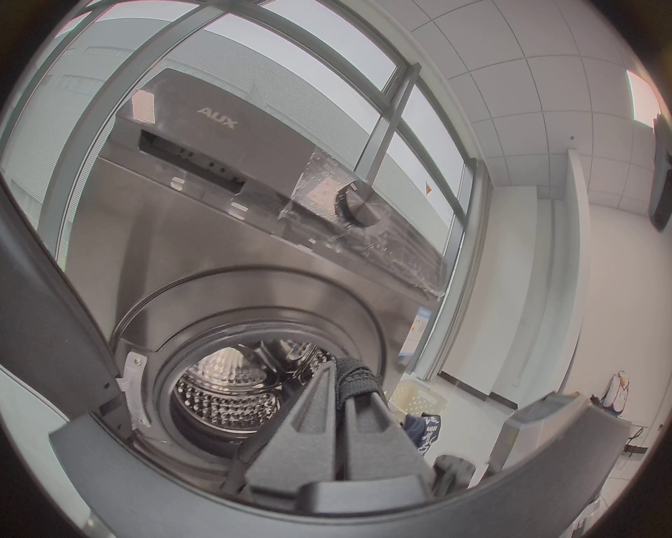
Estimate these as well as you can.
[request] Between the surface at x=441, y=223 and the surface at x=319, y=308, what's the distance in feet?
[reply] Approximately 6.7 ft.
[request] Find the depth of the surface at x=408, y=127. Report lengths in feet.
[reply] I'd say 4.0 ft.
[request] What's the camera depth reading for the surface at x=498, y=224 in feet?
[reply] It's about 6.3 ft away.
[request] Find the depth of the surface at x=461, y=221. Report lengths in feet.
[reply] Close to 6.2 ft.
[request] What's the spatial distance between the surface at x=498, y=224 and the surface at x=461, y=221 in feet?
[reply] approx 2.4 ft
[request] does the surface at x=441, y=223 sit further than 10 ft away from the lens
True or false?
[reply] False
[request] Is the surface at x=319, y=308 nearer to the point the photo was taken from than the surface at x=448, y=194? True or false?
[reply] True
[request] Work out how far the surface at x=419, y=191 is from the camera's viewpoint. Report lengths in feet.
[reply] About 4.9 ft from the camera.
